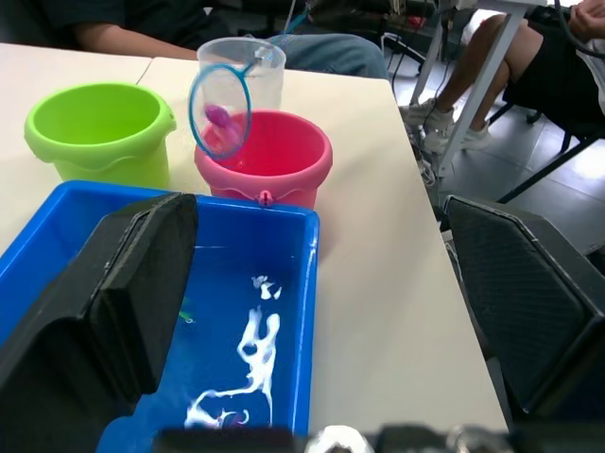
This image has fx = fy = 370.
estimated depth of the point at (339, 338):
0.29 m
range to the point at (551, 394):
0.06 m
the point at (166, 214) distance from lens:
0.07 m
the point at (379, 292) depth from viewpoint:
0.33 m
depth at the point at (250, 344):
0.26 m
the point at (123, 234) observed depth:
0.07 m
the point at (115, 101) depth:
0.36 m
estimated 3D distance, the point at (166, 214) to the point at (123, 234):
0.01 m
